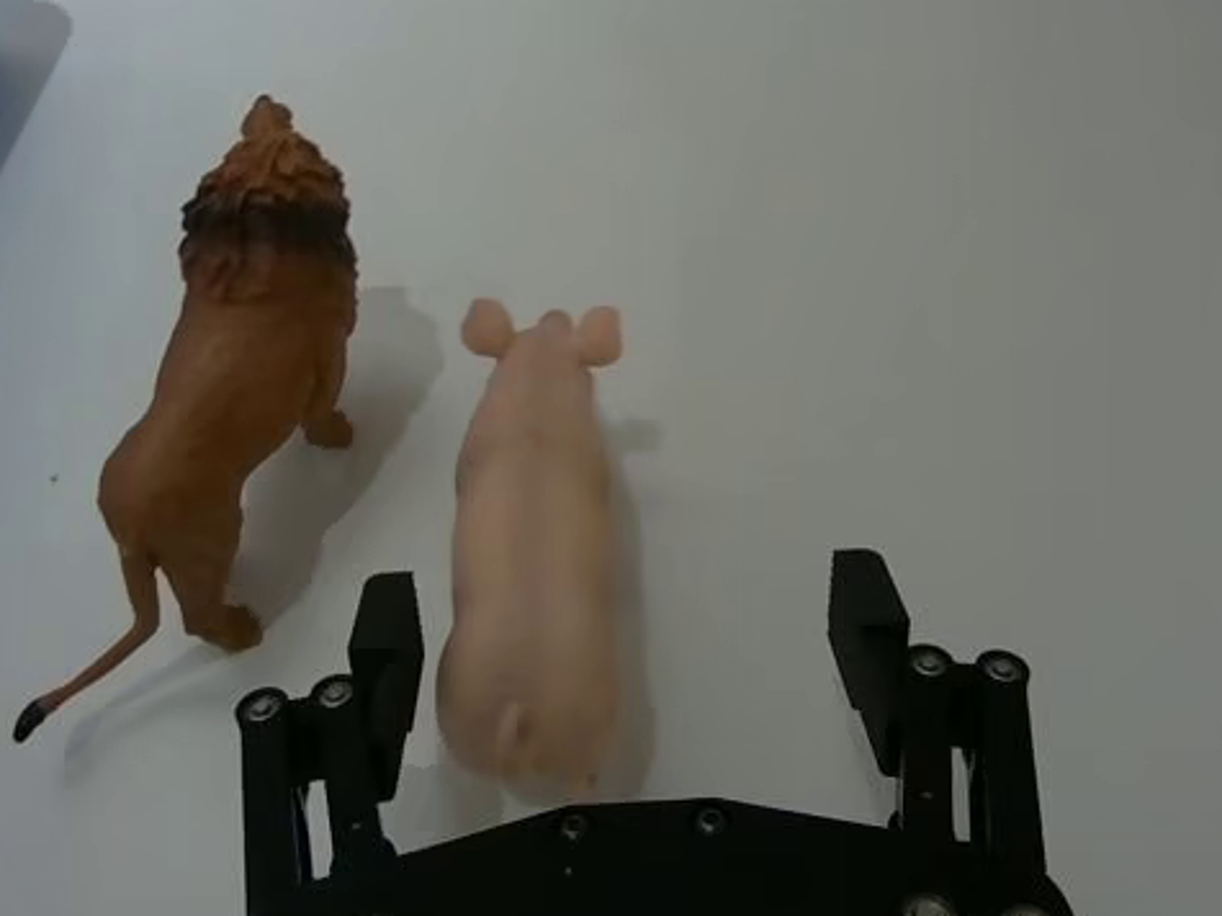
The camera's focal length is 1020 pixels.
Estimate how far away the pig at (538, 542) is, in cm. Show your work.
Real span ≈ 9.2 cm
Edge pixels: (523, 782), (554, 312)
Span in pixels = √((554 − 523)² + (782 − 312)²) = 471 px
Depth = focal length × real span / span in pixels = 1020 × 9.2 / 471 = 19.9 cm
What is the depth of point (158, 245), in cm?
26.1
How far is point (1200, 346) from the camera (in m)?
0.256
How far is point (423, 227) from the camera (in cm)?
26.7
